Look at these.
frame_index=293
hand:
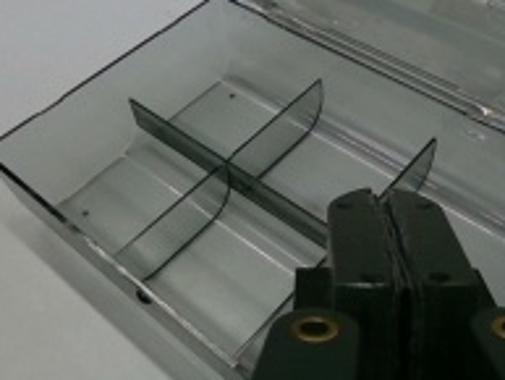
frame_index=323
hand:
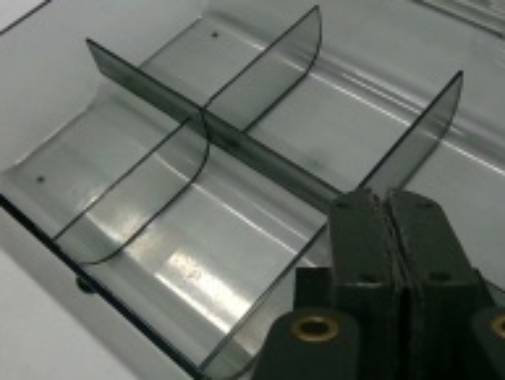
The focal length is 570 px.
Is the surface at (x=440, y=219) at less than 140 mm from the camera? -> Yep
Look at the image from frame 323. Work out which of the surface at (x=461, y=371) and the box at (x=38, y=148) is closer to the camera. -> The surface at (x=461, y=371)
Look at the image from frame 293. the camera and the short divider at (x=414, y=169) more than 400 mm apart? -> Nope
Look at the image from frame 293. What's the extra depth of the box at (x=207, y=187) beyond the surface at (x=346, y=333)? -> 159 mm
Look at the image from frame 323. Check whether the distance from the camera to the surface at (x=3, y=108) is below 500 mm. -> Yep
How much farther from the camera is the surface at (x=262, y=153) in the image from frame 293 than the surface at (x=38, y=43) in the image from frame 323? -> 42 mm
